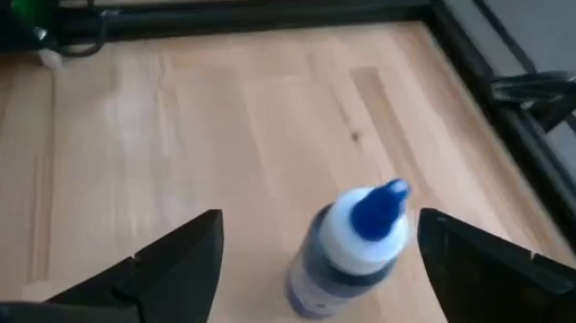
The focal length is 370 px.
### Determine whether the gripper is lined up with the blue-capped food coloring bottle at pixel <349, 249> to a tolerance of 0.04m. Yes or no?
yes

